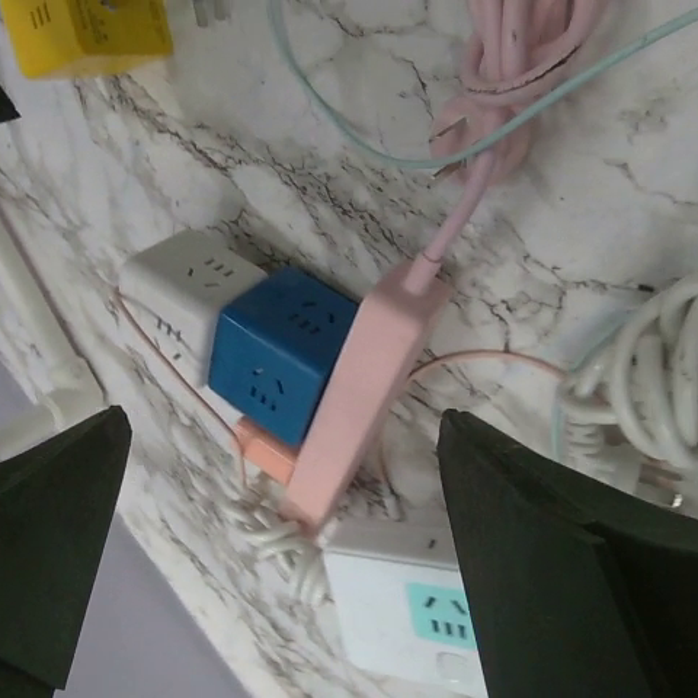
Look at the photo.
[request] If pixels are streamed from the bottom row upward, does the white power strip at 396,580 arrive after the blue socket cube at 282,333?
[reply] no
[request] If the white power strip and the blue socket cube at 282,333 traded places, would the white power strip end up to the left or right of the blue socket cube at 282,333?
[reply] left
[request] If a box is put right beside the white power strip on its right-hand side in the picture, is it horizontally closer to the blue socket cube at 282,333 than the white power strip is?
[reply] no
